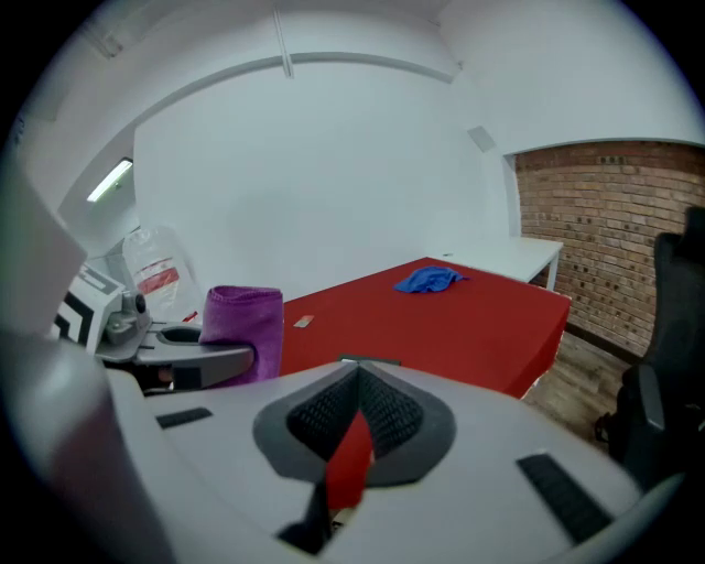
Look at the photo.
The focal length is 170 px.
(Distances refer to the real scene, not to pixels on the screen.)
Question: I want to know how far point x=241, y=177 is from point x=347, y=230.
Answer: Estimated: 0.618 m.

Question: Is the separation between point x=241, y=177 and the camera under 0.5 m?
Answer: Nope

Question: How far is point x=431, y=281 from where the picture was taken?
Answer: That's 0.662 m.

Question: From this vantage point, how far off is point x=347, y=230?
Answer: 0.872 m from the camera.

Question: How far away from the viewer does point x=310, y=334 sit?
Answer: Looks like 0.537 m.

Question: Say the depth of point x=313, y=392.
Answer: I'd say 0.068 m.

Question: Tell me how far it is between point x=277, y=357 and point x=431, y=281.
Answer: Estimated: 0.652 m.

